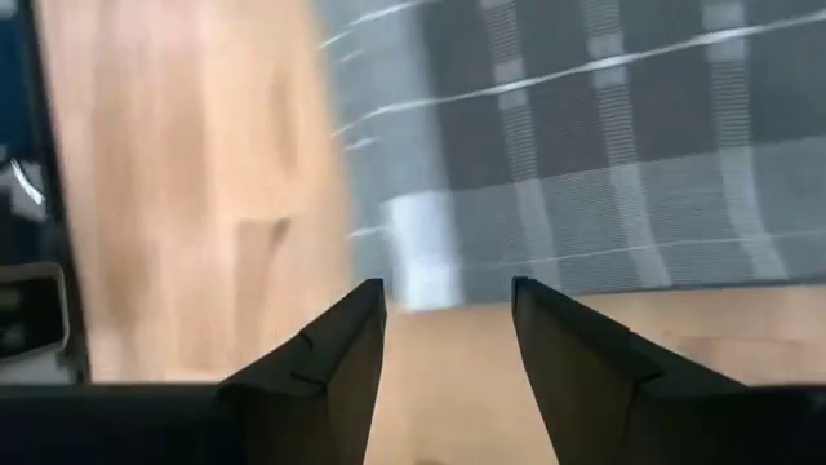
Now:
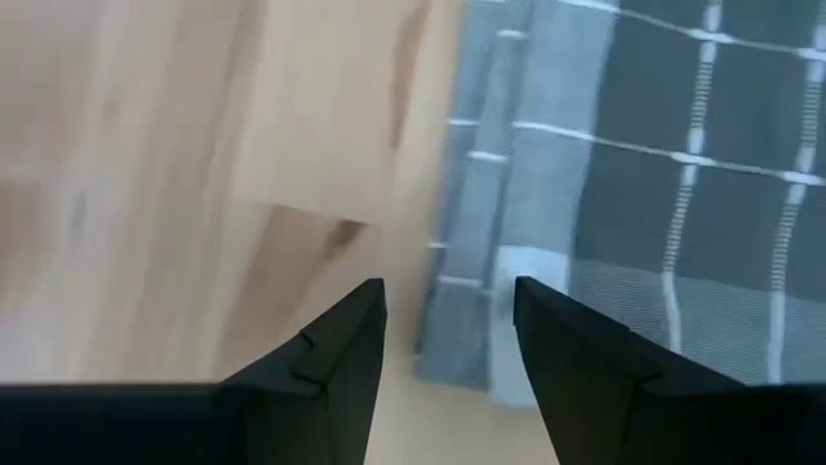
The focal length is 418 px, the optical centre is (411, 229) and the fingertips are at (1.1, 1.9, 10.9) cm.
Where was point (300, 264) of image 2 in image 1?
[259, 258]
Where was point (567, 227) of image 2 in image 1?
[435, 172]
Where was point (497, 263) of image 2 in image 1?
[389, 213]
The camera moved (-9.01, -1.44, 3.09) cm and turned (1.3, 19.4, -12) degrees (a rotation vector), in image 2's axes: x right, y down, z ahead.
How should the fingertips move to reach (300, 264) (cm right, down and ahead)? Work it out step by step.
Same point in image 1: (259, 258)
Lens distortion: small
Corrected for the turn = (259, 258) rotated by (-1.3, -19.4, 12) degrees = (64, 219)
Parallax in x = 64 − 300 = -236 px
Pixels from centre = 64 − 411 = -347 px
Depth = (focal length × move right − pixels from centre × move ahead) ÷ parallax = (418 × (-9.01) − (-347) × 3.09) ÷ (-236) = (-3766.18 − (-1072.23)) ÷ (-236) = -2693.95 ÷ (-236) = 11.4 cm
Right of the camera = (x − centre x) × depth ÷ focal length = (300 − 411) × 11.4 ÷ 418 = -3.0 cm
Down from the camera = (y − centre y) × depth ÷ focal length = (264 − 229) × 11.4 ÷ 418 = 1.0 cm
From the fingertips = (right, down, depth) − fingertips = (-3.0, 1.0, 11.4) − (1.1, 1.9, 10.9) = (-4.1, -0.9, 0.5) cm
Would closing now pinch that exact spot? maybe
